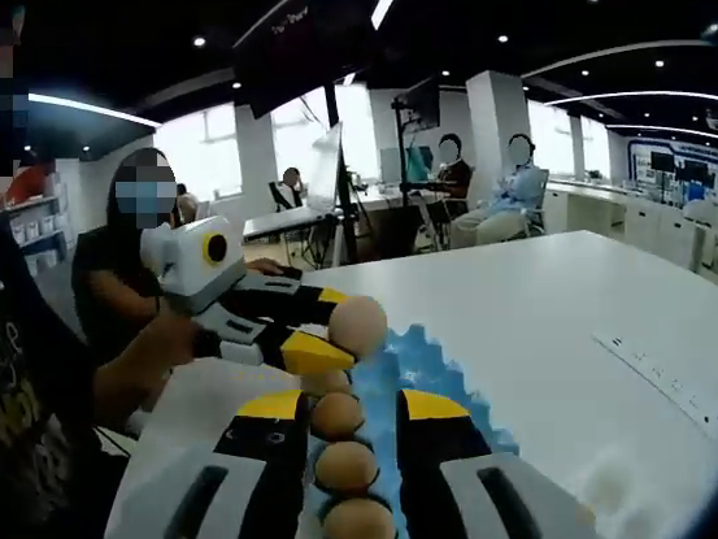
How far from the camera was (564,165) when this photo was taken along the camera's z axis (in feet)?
13.883

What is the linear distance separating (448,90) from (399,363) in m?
5.238

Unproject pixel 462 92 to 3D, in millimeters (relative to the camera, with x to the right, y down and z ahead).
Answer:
(1944, -3240, 4005)

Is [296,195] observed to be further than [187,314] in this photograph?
Yes

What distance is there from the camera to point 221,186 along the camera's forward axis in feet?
13.278

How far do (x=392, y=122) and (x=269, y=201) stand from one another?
97.43 inches

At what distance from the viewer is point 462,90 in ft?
13.148

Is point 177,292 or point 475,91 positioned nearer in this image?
point 177,292

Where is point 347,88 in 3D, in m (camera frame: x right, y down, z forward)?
(-0.177, -3.005, 3.832)

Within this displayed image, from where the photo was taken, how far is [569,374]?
22.5cm

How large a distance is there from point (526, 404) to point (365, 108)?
4.705 m

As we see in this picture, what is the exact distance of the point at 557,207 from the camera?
7.698 feet

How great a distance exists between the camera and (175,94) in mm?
2802

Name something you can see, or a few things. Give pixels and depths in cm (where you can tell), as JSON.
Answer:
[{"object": "dark shirt", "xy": [8, 411]}, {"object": "masked person", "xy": [146, 209]}, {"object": "broad white table", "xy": [581, 320], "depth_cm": 31.0}, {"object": "blue tray", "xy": [418, 361], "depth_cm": 27.1}]

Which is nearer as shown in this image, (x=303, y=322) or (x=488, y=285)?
(x=303, y=322)

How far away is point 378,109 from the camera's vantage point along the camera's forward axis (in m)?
4.022

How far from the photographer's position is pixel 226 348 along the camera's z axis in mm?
178

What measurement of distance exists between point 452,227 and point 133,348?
211.3 cm
